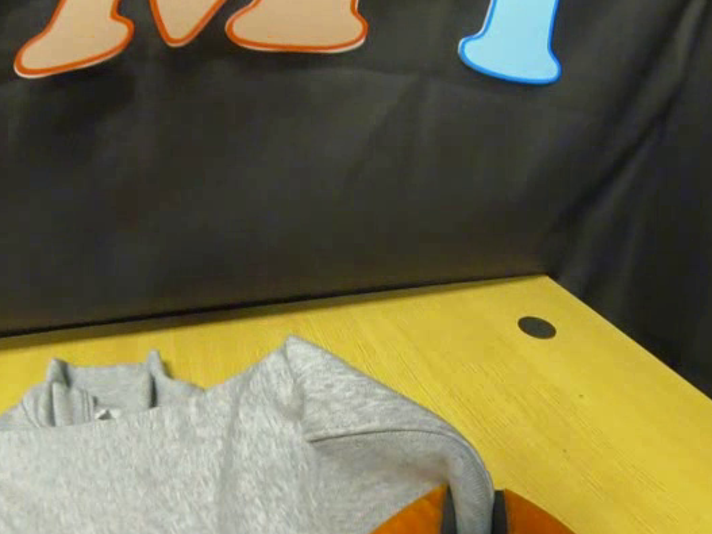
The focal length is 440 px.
What's the distance between the spot at pixel (535, 241) and the spot at pixel (427, 457), in metres? No need to be exact. -> ~0.52 metres.
Which lies at a shorter distance from the camera: the spot at pixel (535, 241) or the spot at pixel (528, 98)? -> The spot at pixel (528, 98).
Which one is deeper in the image, the spot at pixel (427, 457) or the spot at pixel (642, 417)? -> The spot at pixel (642, 417).
The spot at pixel (441, 515) — depth, in metres? No need to be exact. -> ~0.10 metres.
Please report the distance between the lens and the spot at pixel (487, 4). Use metres. No need to be exact. -> ~0.39 metres.
camera to the spot at pixel (306, 131) distance pls
Use metres. No need to be exact. -> ~0.42 metres.
